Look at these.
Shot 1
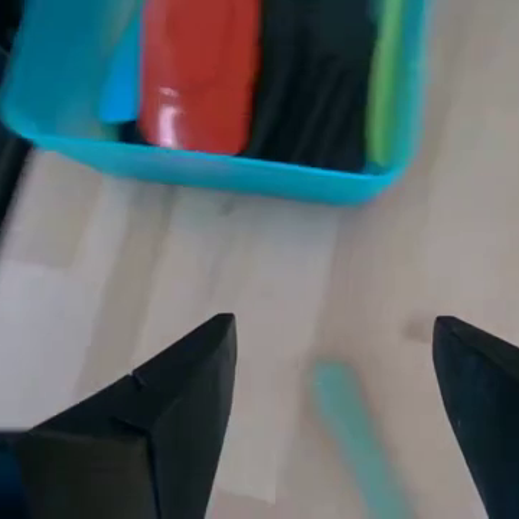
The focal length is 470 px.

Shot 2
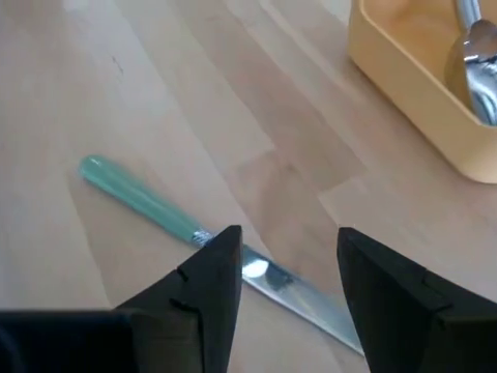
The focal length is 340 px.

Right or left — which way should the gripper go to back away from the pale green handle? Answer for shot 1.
left

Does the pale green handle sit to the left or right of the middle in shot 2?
left

